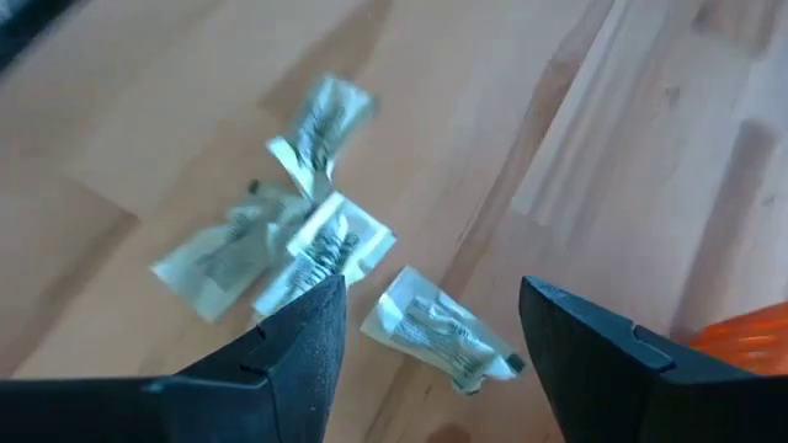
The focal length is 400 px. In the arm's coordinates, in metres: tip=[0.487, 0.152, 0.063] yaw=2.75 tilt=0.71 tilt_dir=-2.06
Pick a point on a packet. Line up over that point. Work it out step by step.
Packet: at (416, 321)
Spot straight below the gripper: (413, 316)
Gap right in the picture ~ 0.002 m
Gap up in the picture ~ -0.001 m
Picture right, in the arm's axes = (cos(yaw), sin(yaw)) = (cos(2.75), sin(2.75)) = (-0.924, 0.382)
Picture up, in the arm's axes = (-sin(yaw), cos(yaw)) = (-0.382, -0.924)
Move = gap right * picture right + gap up * picture up = 0.002 * (-0.924, 0.382) + (-0.001) * (-0.382, -0.924) = (-0.001, 0.002) m
Target = tip + move = (0.487, 0.152) + (-0.001, 0.002) = (0.486, 0.154) m
Distance to move = sqrt((-0.001)**2 + 0.002**2) = 0.002 m
Lined up to begin with (within 0.02 m)? 0.002 < 0.02, so yes
